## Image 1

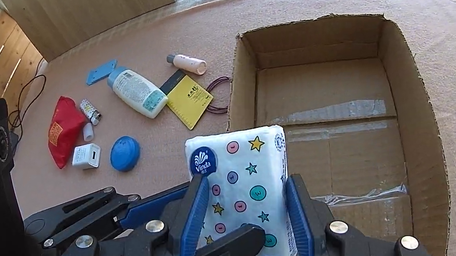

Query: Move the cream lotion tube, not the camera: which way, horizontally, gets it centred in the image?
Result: Right
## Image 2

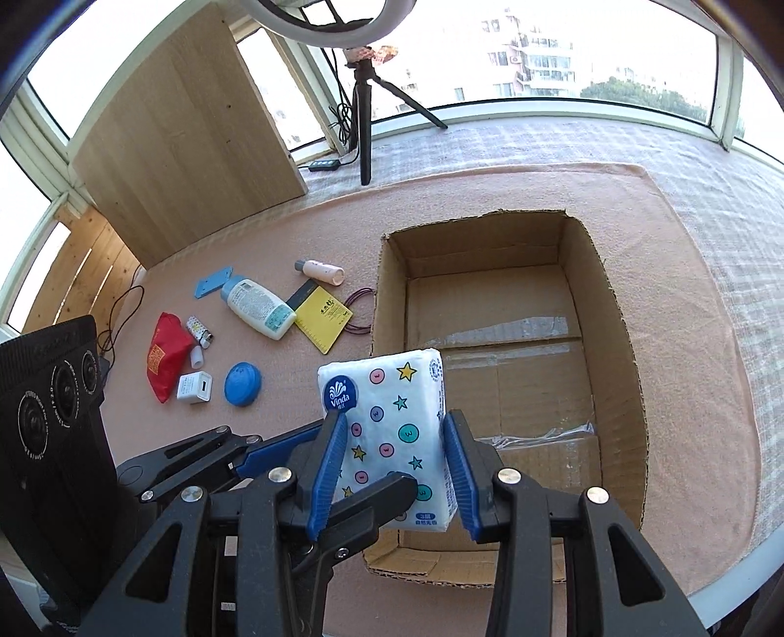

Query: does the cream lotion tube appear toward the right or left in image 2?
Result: Left
